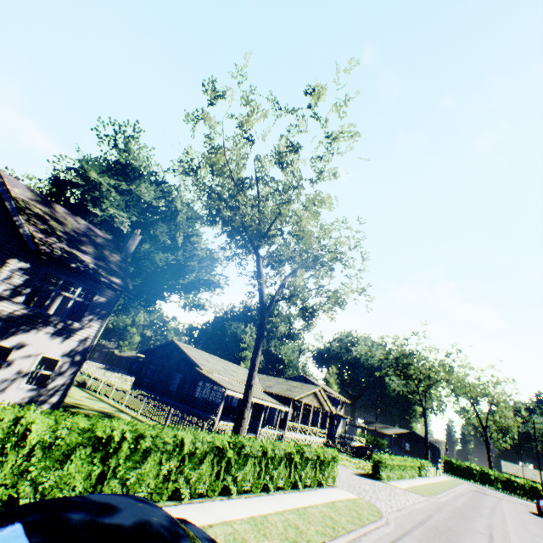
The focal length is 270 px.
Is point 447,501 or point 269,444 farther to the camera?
point 447,501

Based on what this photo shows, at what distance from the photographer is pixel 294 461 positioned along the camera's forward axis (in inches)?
507

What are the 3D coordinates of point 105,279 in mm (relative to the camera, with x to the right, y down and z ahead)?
(-9737, 473, 15938)

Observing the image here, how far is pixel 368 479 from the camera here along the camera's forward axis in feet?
71.0

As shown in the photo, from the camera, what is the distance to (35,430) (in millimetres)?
5461

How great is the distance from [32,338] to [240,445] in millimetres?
11474

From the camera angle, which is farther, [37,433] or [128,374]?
[128,374]

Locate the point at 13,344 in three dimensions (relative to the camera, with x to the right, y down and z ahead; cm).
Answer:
(-1208, 343, 1270)

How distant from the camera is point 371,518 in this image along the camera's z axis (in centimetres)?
1155

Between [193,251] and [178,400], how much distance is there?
31.8 meters

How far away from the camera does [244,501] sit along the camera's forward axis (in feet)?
31.0

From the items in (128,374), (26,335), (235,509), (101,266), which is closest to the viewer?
(235,509)

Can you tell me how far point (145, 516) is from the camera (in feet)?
11.1

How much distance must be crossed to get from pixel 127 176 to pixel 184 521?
4447 cm

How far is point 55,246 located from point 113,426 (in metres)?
12.2

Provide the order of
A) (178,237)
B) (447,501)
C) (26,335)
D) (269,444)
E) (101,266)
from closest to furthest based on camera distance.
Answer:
(269,444) → (26,335) → (101,266) → (447,501) → (178,237)

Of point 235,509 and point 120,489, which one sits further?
point 235,509

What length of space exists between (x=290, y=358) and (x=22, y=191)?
57226 mm

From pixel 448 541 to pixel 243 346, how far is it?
160 feet

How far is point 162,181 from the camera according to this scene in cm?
4788

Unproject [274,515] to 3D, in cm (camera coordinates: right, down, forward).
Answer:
(10, 802, 892)

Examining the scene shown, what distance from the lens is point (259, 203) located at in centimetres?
1975

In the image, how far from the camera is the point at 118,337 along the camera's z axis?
257 ft
